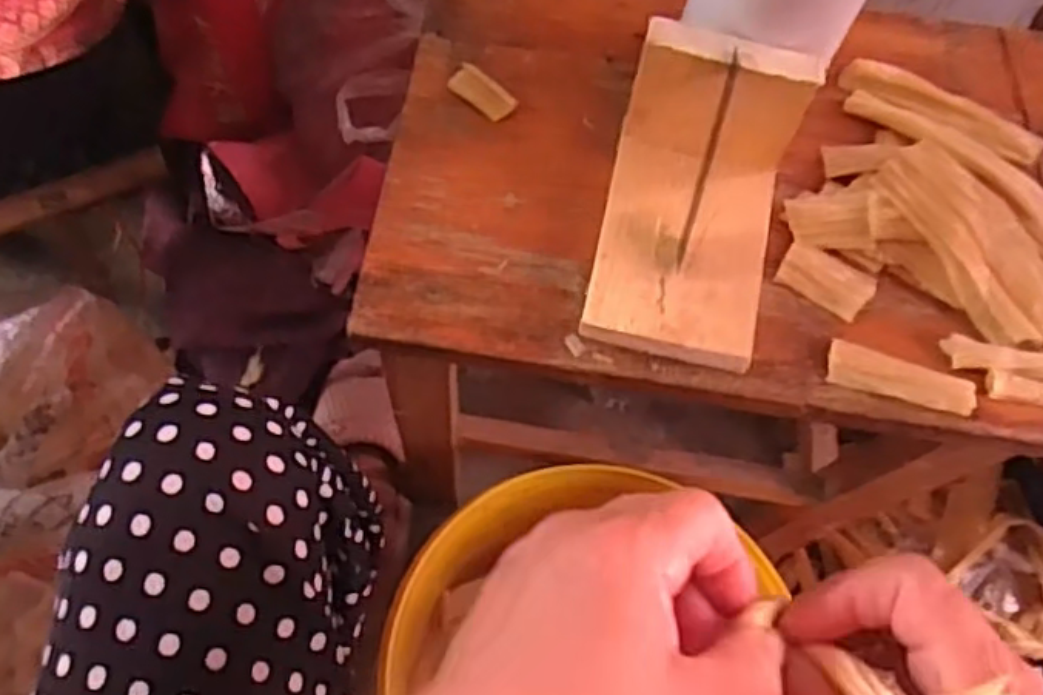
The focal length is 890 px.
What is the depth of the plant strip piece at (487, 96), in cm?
46.6
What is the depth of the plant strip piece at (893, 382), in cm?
40.0
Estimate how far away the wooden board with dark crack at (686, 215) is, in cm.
39.4
